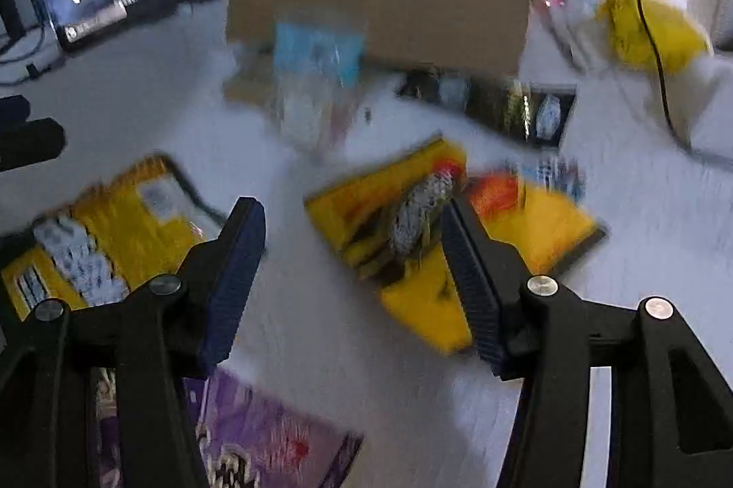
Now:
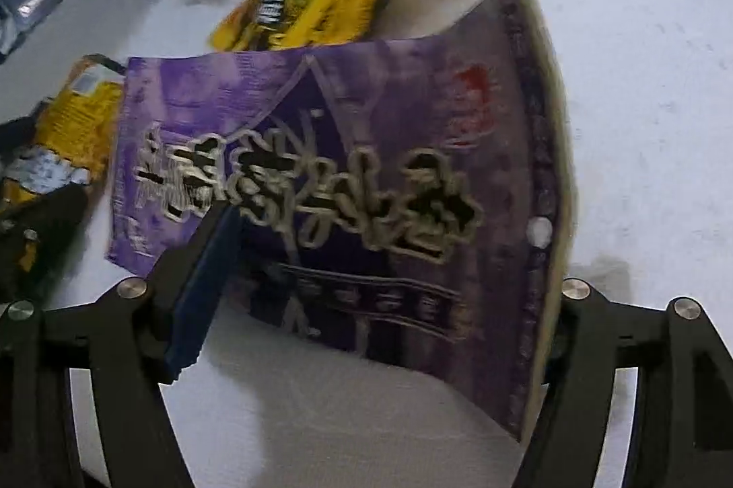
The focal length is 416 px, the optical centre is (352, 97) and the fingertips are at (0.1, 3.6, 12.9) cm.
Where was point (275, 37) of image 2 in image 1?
[403, 277]
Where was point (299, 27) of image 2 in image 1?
[424, 277]
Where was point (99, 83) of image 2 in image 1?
[177, 214]
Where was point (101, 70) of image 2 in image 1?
[178, 194]
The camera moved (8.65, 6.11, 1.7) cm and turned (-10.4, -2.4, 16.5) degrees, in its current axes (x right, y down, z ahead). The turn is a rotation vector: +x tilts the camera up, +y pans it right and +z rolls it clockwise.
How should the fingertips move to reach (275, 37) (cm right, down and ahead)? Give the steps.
Match in image 1: (403, 277)
Lens distortion: small
Corrected for the turn = (403, 277) rotated by (10.4, 2.4, -16.5) degrees = (454, 172)
Disparity in x = 454 - 275 = 179 px
Pixels from centre = 454 - 352 = 102 px
Depth = (focal length * move right - pixels from centre * move ahead) / disparity = (416 * 8.65 - 102 * 1.7) / 179 = (3598.4 - 173.4) / 179 = 3425 / 179 = 19.1 cm
Right of the camera = (x - centre x) * depth / focal length = (275 - 352) * 19.1 / 416 = -3.5 cm
Down from the camera = (y - centre y) * depth / focal length = (37 - 97) * 19.1 / 416 = -2.8 cm
Offset = (right, down, depth) - fingertips = (-3.5, -2.8, 19.1) - (0.1, 3.6, 12.9) = (-3.6, -6.4, 6.2) cm
If I closed now, would that point be between the fingertips? no
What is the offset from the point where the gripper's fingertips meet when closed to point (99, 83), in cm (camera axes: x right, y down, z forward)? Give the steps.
Match in image 1: (177, 214)
Lens distortion: too large to triangulate
Depth: about 23.1 cm
Right of the camera: about -16.2 cm
Down from the camera: about -0.9 cm
Offset = (right, down, depth) - fingertips = (-16.2, -0.9, 23.1) - (0.1, 3.6, 12.9) = (-16.3, -4.5, 10.2) cm
If I closed now, would that point be between the fingertips? no
